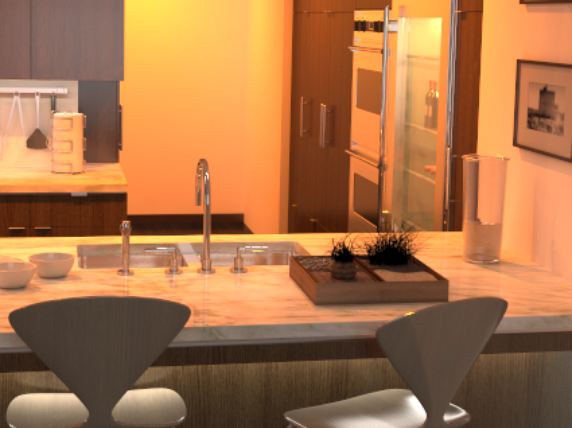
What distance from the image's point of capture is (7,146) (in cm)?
612

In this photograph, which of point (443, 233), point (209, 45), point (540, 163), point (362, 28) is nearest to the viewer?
point (540, 163)

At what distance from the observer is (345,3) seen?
22.0 feet

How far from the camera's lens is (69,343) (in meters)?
2.84

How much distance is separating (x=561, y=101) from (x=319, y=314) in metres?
1.10

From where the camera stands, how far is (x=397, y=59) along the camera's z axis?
5604 mm

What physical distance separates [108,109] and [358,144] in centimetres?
135

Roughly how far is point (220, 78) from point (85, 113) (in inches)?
142

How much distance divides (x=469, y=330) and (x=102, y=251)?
1657 millimetres

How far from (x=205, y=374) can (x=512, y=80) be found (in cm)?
155

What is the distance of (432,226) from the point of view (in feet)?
17.0

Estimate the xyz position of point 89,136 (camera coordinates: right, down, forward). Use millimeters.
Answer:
(-1031, -409, 6317)

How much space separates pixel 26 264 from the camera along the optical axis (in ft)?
11.5

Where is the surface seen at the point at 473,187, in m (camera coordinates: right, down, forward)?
(0.61, -0.09, 3.88)

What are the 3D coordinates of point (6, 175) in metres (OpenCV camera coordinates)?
(-1.34, -0.19, 5.79)

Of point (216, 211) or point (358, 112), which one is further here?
point (216, 211)

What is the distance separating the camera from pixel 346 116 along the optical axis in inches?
263

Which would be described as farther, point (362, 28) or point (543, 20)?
point (362, 28)

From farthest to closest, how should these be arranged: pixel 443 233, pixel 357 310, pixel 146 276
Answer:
pixel 443 233 → pixel 146 276 → pixel 357 310

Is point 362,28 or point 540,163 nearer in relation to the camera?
point 540,163

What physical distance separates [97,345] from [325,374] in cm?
85

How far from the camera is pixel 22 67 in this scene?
5.77 metres

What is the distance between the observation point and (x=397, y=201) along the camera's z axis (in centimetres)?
570
